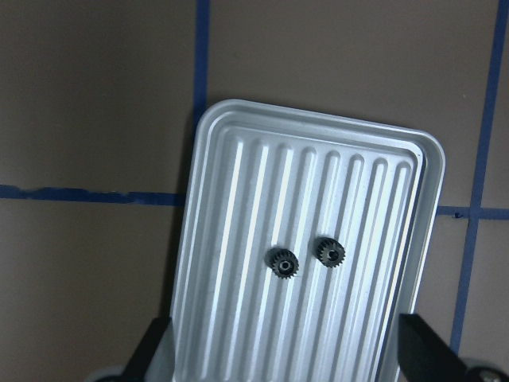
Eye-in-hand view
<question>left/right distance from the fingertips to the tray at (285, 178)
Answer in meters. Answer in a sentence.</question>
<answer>I need to move sideways to line up with the tray at (285, 178), and the move is 0.011 m to the right.</answer>
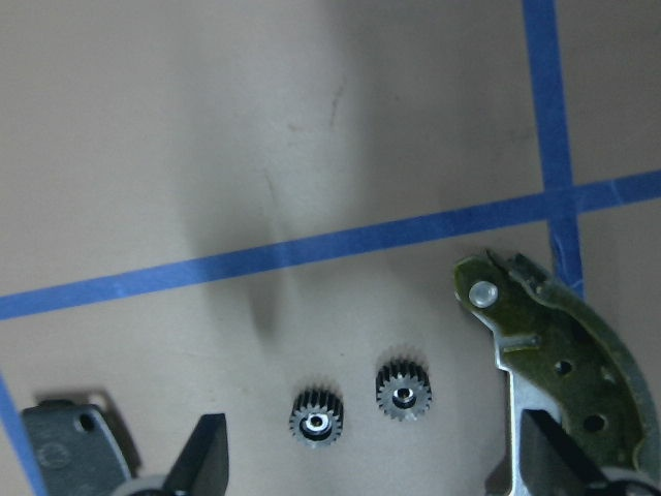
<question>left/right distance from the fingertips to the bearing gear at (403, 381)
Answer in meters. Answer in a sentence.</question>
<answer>I need to move sideways to line up with the bearing gear at (403, 381), and the move is 0.015 m to the right.</answer>
